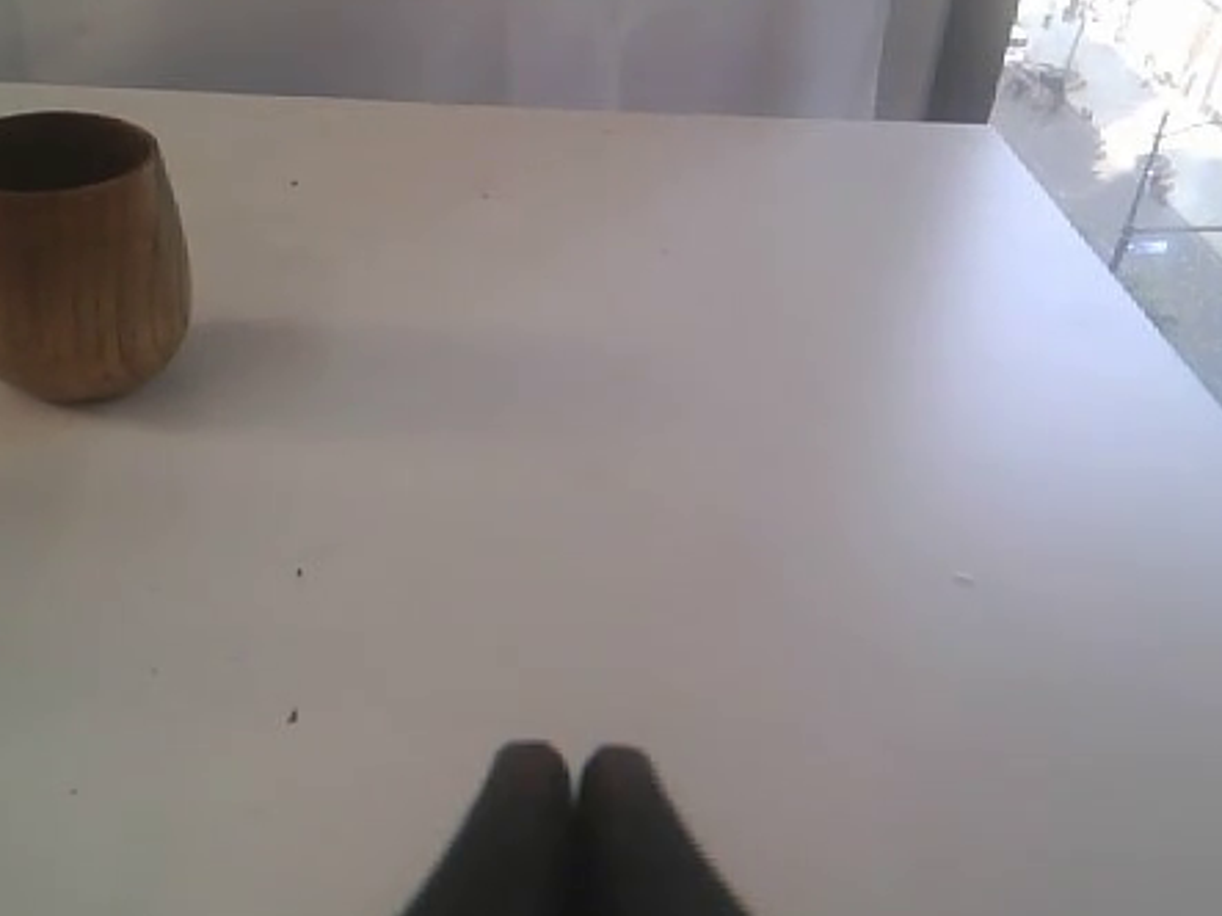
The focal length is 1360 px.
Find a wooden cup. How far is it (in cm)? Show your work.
Pixel: (62, 249)
Edges: (46, 113), (82, 401)
Apparent span = √((82 − 46)² + (401 − 113)²) = 290 px
Real span ≈ 9.7 cm
Depth = focal length × real span / apparent span = 1360 × 9.7 / 290 = 45.5 cm
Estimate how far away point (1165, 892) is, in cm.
31.9
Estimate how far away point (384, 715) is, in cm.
35.2
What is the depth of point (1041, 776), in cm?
34.6
